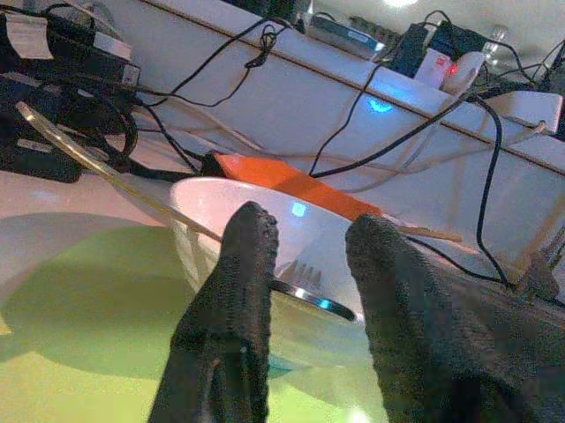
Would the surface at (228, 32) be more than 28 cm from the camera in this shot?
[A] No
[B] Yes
B
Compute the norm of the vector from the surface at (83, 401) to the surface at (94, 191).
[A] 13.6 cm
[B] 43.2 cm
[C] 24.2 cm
C
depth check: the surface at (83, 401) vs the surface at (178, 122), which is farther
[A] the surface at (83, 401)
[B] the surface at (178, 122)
B
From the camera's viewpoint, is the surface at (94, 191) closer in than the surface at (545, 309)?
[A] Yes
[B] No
A
